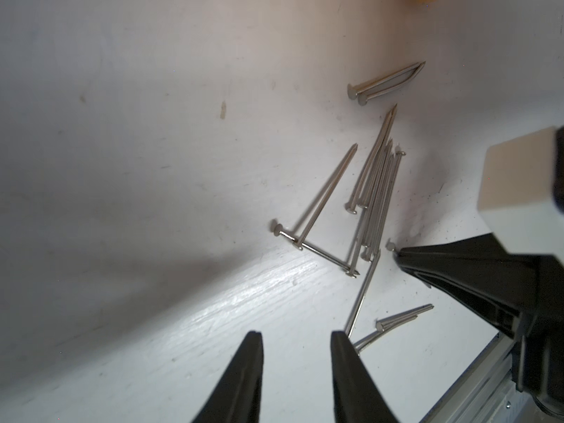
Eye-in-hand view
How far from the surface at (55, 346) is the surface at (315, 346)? 128mm
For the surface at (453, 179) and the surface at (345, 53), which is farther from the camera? the surface at (453, 179)
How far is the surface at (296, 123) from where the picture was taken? 132mm
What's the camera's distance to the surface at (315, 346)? 156mm
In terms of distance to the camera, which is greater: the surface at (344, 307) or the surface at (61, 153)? the surface at (344, 307)
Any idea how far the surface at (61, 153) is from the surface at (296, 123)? 100mm
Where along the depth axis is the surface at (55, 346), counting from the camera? 100mm
